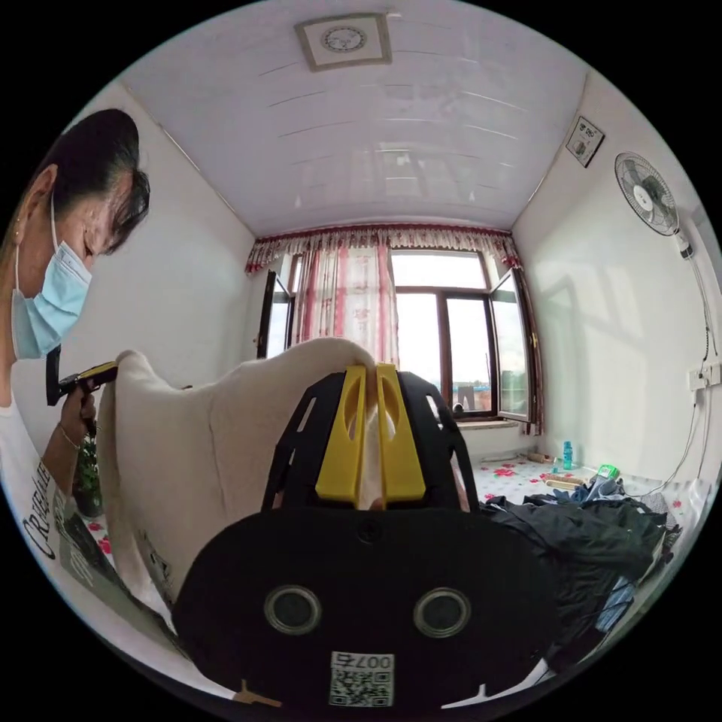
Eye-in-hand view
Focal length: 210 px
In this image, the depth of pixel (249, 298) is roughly two hundred twenty-eight centimetres.
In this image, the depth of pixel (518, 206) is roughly one hundred forty-four centimetres.
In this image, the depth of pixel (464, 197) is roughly one hundred fifty-five centimetres.
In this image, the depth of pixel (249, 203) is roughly one hundred sixty-six centimetres.
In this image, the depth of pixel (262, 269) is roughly two hundred twenty-six centimetres.
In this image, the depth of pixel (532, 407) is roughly one hundred fifty-seven centimetres.
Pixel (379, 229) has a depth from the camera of two hundred nine centimetres.
